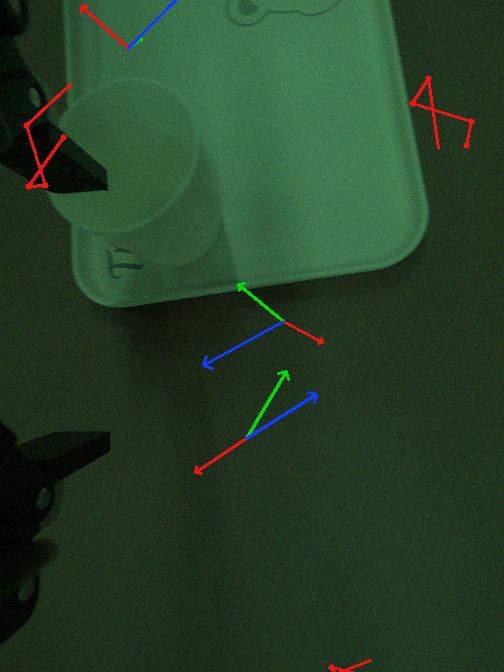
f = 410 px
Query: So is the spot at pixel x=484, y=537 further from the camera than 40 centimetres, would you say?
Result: No
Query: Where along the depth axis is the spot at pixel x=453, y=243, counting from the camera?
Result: 23.7 centimetres
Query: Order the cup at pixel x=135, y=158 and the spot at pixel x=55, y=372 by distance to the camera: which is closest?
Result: The cup at pixel x=135, y=158
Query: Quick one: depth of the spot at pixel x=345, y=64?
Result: 25.9 centimetres
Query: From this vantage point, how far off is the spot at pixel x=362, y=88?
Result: 25.5 centimetres
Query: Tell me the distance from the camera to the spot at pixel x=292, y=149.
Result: 25.8 centimetres
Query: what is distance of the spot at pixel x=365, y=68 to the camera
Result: 25.7 centimetres
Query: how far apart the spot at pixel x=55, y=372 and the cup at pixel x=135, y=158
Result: 14.6 centimetres
